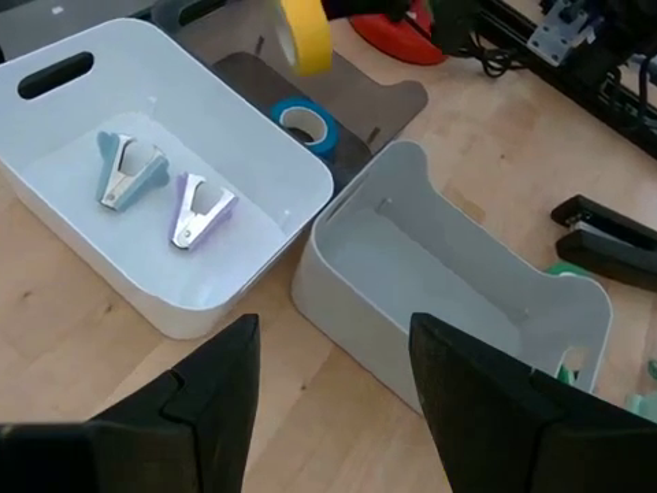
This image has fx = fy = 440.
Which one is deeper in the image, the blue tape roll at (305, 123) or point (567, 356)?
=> The blue tape roll at (305, 123)
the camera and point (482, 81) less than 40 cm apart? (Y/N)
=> N
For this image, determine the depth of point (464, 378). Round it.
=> 8 cm
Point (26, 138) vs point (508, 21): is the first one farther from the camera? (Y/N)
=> N
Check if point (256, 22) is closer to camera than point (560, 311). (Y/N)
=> N
